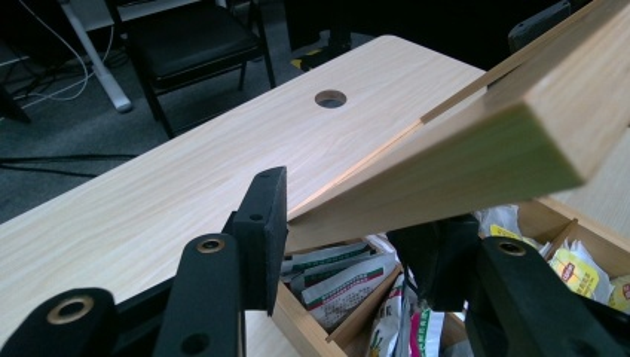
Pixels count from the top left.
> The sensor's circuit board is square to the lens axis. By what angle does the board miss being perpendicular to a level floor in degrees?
Approx. 48 degrees
